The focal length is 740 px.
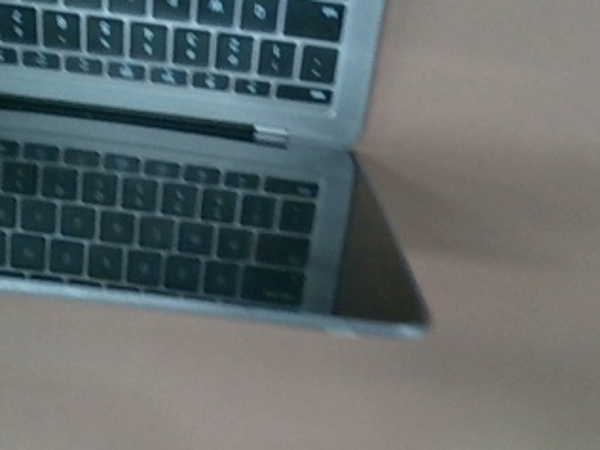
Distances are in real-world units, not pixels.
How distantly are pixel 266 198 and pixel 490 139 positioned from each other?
0.134 m

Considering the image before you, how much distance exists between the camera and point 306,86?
0.344 m

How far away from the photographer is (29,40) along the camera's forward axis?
33.3cm

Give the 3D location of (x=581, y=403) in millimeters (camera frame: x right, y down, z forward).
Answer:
(167, 105, 424)

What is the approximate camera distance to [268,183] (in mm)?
301

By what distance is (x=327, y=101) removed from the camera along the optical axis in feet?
1.137

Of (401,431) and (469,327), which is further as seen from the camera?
(401,431)

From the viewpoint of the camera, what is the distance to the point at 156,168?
313mm

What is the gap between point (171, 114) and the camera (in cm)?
34.8

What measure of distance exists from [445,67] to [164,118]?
0.132 m

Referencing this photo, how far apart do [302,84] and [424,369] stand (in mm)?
175

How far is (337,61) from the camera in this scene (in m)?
0.340

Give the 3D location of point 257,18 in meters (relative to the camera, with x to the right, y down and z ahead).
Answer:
(-0.018, -0.089, 0.332)

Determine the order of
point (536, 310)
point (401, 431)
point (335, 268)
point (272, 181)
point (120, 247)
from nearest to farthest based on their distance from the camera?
point (335, 268), point (120, 247), point (272, 181), point (536, 310), point (401, 431)

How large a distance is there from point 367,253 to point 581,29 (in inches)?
7.39

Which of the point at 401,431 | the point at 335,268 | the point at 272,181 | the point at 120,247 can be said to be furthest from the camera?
the point at 401,431

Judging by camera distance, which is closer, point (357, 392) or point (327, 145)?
point (327, 145)

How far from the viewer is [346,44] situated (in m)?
0.337

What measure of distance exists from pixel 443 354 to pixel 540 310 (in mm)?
58

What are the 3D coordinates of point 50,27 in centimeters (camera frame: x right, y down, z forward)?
(-10.8, -8.5, 33.2)

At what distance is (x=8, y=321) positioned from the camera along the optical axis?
397 mm

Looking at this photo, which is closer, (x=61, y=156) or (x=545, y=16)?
(x=61, y=156)

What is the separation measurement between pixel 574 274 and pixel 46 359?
0.965 feet
